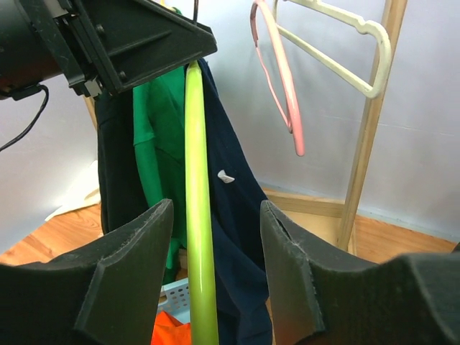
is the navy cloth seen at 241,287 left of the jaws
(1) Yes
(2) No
2
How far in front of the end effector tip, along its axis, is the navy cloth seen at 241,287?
0.7 inches
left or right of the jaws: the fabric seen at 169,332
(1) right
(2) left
2
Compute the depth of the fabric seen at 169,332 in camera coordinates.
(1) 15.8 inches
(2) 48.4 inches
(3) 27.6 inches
1
